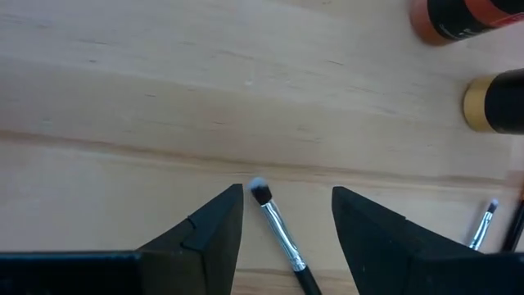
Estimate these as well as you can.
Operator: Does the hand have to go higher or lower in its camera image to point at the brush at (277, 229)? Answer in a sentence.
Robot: Aiming the end effector at the brush at (277, 229) requires, in the camera image, a move down.
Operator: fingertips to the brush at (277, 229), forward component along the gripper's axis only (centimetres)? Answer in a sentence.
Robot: The axial distance from the jaws to the brush at (277, 229) is 1.5 cm.
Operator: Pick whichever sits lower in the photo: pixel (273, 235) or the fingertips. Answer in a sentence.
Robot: Pixel (273, 235) is lower in the photo.
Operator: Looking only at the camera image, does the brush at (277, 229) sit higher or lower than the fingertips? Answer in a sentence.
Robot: In the camera image, the brush at (277, 229) appears lower than the fingertips.
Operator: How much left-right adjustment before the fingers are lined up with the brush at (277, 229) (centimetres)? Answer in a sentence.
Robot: Taken left-right from the claw, the brush at (277, 229) is located 0.4 cm left.
